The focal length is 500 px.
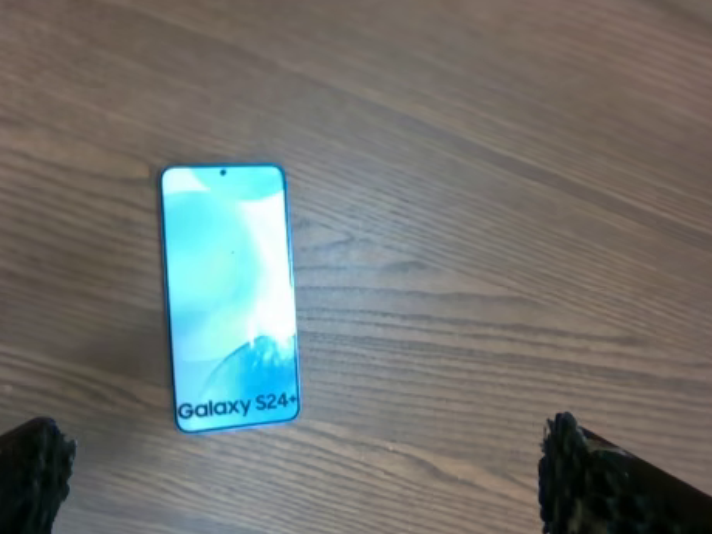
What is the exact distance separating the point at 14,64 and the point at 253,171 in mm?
148

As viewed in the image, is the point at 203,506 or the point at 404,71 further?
the point at 404,71

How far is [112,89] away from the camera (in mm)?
285

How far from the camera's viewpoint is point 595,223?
1.265 ft

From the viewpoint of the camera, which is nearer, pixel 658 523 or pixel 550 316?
pixel 658 523

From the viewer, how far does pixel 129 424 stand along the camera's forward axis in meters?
0.283

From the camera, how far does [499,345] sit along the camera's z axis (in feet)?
1.176

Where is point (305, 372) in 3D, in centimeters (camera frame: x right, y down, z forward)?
(-3.2, 6.6, 31.6)

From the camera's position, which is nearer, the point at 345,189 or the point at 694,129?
the point at 345,189

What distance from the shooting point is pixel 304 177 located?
12.57 inches

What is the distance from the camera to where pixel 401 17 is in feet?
1.124

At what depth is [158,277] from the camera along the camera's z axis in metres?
0.290

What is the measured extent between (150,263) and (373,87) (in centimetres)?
18.3

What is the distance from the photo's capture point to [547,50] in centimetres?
37.7

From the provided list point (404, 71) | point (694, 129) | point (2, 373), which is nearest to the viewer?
point (2, 373)

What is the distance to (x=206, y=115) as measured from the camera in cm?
30.1

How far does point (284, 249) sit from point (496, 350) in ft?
0.542

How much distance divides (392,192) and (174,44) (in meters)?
0.165

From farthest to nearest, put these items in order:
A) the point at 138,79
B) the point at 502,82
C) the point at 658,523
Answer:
1. the point at 502,82
2. the point at 138,79
3. the point at 658,523

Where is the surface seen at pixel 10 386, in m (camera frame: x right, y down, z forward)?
(-0.194, 0.067, 0.264)

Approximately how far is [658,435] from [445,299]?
20.5 cm

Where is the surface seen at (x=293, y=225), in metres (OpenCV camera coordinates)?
(-0.040, -0.026, 0.316)

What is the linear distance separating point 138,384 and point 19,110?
0.564 ft
